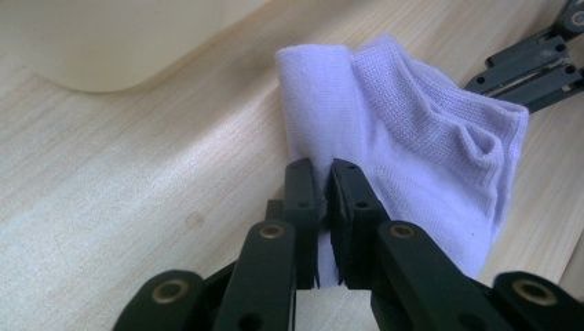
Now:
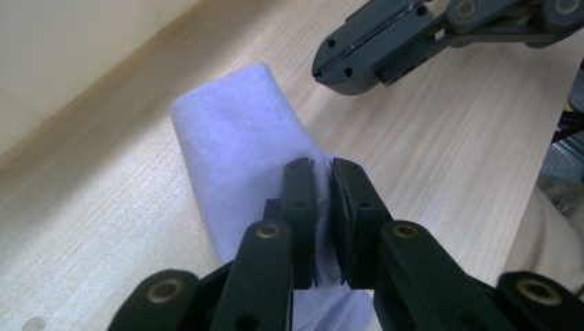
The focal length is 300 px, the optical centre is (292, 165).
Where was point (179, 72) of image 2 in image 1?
[322, 15]
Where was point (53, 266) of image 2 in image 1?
[209, 171]
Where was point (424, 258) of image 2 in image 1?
on the gripper
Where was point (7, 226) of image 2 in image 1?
[173, 127]
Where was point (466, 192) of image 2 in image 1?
[549, 175]
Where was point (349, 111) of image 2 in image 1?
[459, 82]
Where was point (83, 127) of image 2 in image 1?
[239, 49]
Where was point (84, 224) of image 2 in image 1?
[236, 138]
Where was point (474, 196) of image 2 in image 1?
[555, 180]
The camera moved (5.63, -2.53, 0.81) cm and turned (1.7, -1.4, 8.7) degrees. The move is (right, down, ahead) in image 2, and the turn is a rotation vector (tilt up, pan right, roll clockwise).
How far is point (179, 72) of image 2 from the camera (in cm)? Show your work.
Match in image 1: (322, 15)
Lens distortion: small
Corrected for the turn = (322, 15) rotated by (-1.7, 1.4, -8.7) degrees = (307, 22)
Disparity in x = 307 - 179 = 128 px
Pixels from centre = 307 - 292 = 15 px
Depth = (focal length * move right - pixels from centre * move ahead) / disparity = (300 * 5.63 - 15 * 0.81) / 128 = (1689 - 12.15) / 128 = 1676.85 / 128 = 13.1 cm
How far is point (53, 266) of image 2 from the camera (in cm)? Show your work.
Match in image 1: (209, 171)
Lens distortion: small
Corrected for the turn = (209, 171) rotated by (-1.7, 1.4, -8.7) degrees = (219, 192)
Disparity in x = 219 - 53 = 166 px
Pixels from centre = 219 - 292 = -73 px
Depth = (focal length * move right - pixels from centre * move ahead) / disparity = (300 * 5.63 - (-73) * 0.81) / 166 = (1689 - (-59.13)) / 166 = 1748.13 / 166 = 10.5 cm
